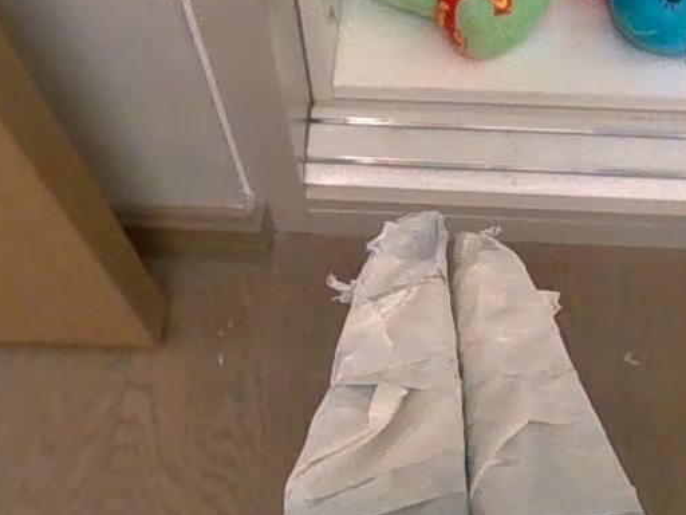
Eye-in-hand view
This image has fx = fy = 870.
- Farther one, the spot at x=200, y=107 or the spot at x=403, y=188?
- The spot at x=403, y=188
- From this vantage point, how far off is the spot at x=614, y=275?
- 78.4 cm
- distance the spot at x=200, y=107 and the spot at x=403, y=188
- 20.4 cm
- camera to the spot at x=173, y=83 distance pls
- 61.5 cm
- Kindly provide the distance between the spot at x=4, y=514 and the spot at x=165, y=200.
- 29.4 cm
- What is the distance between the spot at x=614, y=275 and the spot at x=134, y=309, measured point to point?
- 42.1 cm
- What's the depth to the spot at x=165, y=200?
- 75.3 cm
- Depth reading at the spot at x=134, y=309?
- 69.0 cm
